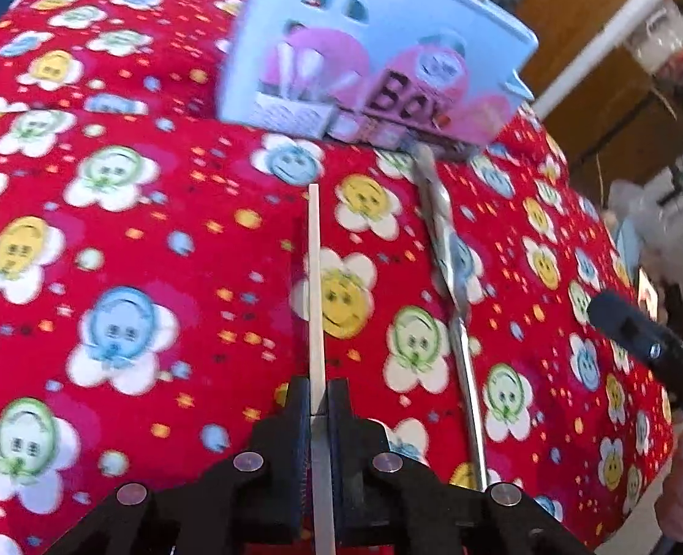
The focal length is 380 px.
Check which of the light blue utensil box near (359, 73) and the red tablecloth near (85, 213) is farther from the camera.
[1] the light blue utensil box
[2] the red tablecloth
1
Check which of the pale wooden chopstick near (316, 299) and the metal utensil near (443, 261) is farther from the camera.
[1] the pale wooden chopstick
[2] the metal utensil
2
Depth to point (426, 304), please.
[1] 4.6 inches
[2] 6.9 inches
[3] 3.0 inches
2
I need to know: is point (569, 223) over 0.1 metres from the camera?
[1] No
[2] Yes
2
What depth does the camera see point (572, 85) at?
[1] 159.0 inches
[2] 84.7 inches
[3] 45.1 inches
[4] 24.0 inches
3
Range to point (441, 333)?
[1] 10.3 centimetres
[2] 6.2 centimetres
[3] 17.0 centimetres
3
